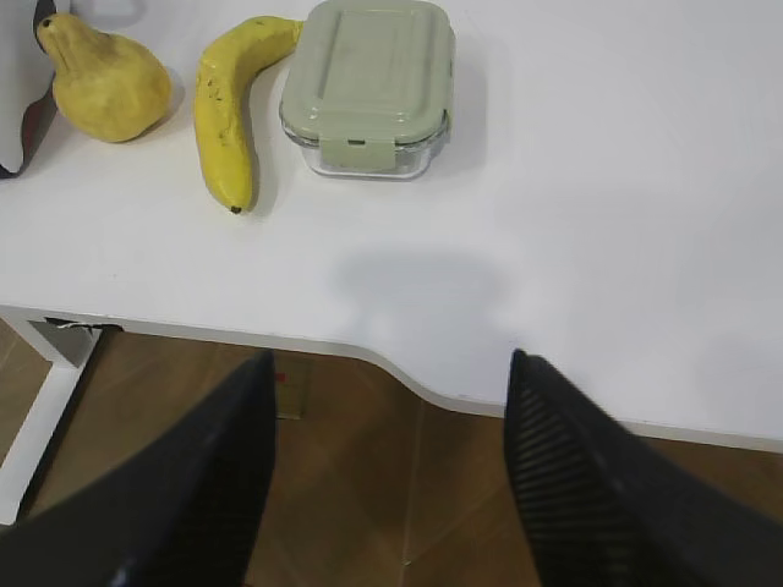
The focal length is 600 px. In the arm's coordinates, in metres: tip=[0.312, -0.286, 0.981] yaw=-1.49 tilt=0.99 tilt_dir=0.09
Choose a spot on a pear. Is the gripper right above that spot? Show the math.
Pear: pixel (108, 83)
Going straight down, the gripper lands at: (389, 542)
Gap right in the image: about -0.178 m
Gap up in the image: about 0.271 m
Image right, in the arm's axes = (cos(yaw), sin(yaw)) = (cos(-1.49), sin(-1.49)) = (0.081, -0.997)
Image up, in the arm's axes = (-sin(yaw), cos(yaw)) = (0.997, 0.081)
Move = gap right * image right + gap up * image up = -0.178 * (0.081, -0.997) + 0.271 * (0.997, 0.081) = (0.256, 0.199) m
Goal = tip + move = (0.312, -0.286) + (0.256, 0.199) = (0.568, -0.087) m
Length of the move = sqrt(0.256^2 + 0.199^2) = 0.324 m
Lined up (within 0.02 m)? 0.324 >= 0.02, so no
